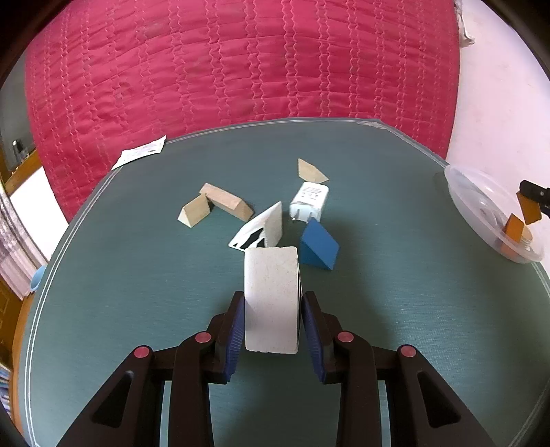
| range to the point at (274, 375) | 11.3 cm |
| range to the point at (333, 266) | 16.9 cm |
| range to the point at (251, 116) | 51.6 cm |
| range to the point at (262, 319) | 10.9 cm |
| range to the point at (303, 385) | 10.7 cm |
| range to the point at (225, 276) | 16.8 cm |
